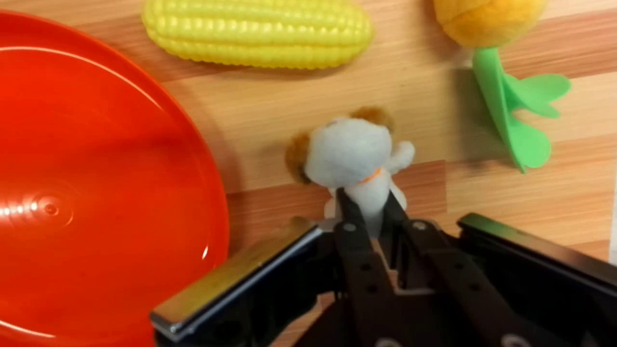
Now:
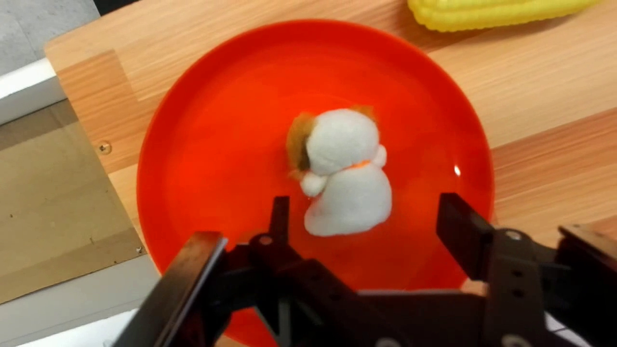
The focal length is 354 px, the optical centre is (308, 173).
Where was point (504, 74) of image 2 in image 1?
[269, 116]
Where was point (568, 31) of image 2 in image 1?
[335, 84]
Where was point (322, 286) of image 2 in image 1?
on the gripper
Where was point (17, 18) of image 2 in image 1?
out of view
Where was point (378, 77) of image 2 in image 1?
[127, 94]
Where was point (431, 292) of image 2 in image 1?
on the gripper
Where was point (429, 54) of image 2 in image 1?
[186, 78]
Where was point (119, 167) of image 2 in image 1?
out of view
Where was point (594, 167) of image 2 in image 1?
hidden
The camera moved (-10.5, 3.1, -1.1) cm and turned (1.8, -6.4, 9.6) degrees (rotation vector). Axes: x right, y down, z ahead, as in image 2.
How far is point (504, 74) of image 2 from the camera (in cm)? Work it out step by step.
Same point in image 1: (269, 116)
Lens distortion: small
Corrected for the turn = (269, 116) rotated by (-1.8, 6.4, -9.6) degrees = (301, 132)
Disparity in x = 301 - 504 = -203 px
Pixels from centre = 301 - 308 = -7 px
Depth = (focal length · move right - pixels from centre · move ahead) / disparity = (354 · (-10.5) - (-7) · (-1.1)) / (-203) = (-3717 - 7.7) / (-203) = -3724.7 / (-203) = 18.3 cm
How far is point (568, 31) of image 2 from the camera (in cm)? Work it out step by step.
Same point in image 1: (335, 84)
Lens distortion: small
Corrected for the turn = (335, 84) rotated by (-1.8, 6.4, -9.6) degrees = (360, 88)
Disparity in x = 360 - 568 = -208 px
Pixels from centre = 360 - 308 = 52 px
Depth = (focal length · move right - pixels from centre · move ahead) / disparity = (354 · (-10.5) - 52 · (-1.1)) / (-208) = (-3717 - (-57.2)) / (-208) = -3659.8 / (-208) = 17.6 cm
